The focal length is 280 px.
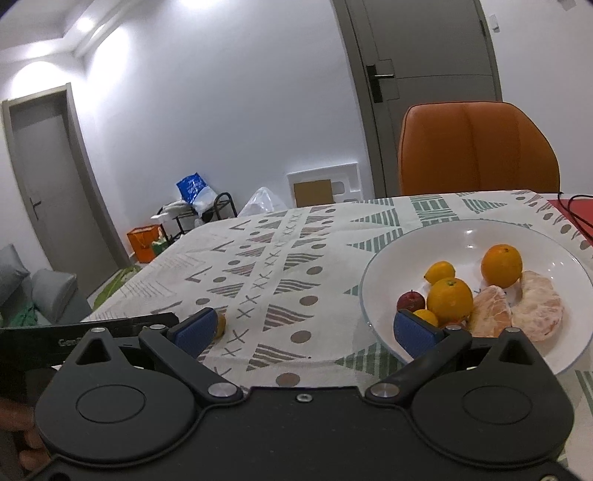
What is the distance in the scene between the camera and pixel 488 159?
0.595 m

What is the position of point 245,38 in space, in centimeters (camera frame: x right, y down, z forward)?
(-37.9, -131.4, 137.1)

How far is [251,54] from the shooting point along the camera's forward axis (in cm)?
142.4

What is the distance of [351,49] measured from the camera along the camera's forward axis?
1.285 metres

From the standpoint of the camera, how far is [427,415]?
0.148 ft

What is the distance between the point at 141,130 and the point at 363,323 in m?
2.389

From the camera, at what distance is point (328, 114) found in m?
1.526

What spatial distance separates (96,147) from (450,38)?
3.019 meters

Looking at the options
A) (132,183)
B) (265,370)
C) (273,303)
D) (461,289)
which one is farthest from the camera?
(132,183)

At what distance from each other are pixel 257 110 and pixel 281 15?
0.664 m

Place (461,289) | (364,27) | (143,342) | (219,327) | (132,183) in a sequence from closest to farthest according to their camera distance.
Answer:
(143,342)
(461,289)
(219,327)
(364,27)
(132,183)

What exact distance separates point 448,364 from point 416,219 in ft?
1.080

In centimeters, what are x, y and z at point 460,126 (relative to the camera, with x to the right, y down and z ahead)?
(40.8, -31.0, 59.7)

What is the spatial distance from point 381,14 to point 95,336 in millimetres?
1785

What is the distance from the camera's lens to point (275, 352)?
0.224 metres

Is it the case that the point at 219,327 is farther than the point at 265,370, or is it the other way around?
the point at 219,327

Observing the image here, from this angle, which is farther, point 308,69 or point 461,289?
point 308,69

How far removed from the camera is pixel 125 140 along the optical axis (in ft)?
6.364

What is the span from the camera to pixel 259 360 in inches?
8.60

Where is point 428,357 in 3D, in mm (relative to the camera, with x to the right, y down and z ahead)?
(35, 32, 68)

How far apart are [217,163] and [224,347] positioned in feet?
6.063

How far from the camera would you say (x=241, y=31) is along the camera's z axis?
1.350 metres

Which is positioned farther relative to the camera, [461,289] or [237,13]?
[237,13]
